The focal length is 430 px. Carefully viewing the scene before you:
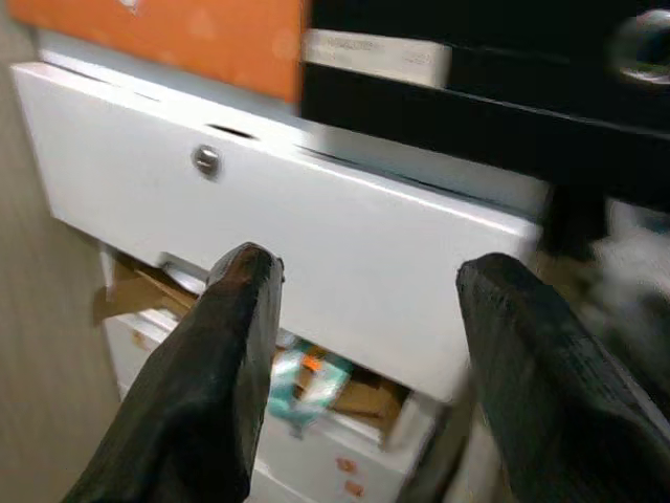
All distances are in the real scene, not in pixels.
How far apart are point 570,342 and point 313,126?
25.2 cm

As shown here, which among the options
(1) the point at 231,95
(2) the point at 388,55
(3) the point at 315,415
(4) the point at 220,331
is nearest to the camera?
(4) the point at 220,331

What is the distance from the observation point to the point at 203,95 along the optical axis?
33.2cm

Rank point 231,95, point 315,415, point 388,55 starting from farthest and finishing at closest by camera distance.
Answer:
point 315,415 > point 231,95 > point 388,55

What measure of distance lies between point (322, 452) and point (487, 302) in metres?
0.412

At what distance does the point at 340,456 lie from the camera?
0.429 meters

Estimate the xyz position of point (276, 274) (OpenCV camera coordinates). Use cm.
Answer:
(-1.3, 0.6, 9.4)

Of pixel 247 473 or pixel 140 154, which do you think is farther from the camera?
pixel 140 154

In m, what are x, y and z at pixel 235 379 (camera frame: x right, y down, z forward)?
(-0.014, 0.019, 0.059)

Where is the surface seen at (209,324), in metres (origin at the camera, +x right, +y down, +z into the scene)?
(-0.019, 0.012, 0.065)

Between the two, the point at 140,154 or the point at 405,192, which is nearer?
the point at 405,192

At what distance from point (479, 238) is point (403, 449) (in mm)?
239

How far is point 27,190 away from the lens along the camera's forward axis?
0.390 m

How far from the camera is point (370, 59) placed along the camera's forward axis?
218mm

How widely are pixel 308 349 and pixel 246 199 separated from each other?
0.148m

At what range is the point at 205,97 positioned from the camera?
33.1cm

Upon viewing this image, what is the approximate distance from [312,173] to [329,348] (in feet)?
0.510

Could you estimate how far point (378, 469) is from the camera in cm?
41.3

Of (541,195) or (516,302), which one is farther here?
(541,195)

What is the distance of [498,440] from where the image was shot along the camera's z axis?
0.078 meters

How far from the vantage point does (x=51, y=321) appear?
1.510 ft

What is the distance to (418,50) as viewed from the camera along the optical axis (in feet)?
0.670

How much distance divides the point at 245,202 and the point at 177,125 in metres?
0.080
